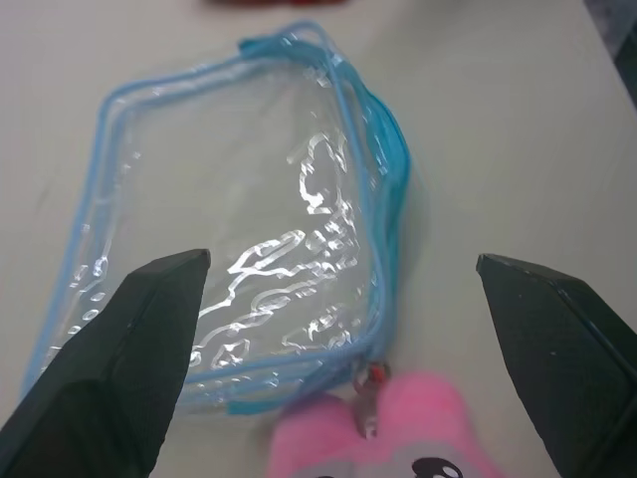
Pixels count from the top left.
Query: Estimate the distance from the camera to point (581, 443). I need it in cm.
Result: 6.4 cm
Query: Need depth of point (533, 360) from the camera. I need it in cm.
Result: 7.7 cm
Query: In terms of distance to the camera, which is greater: point (188, 261) or point (332, 258)?
Result: point (332, 258)
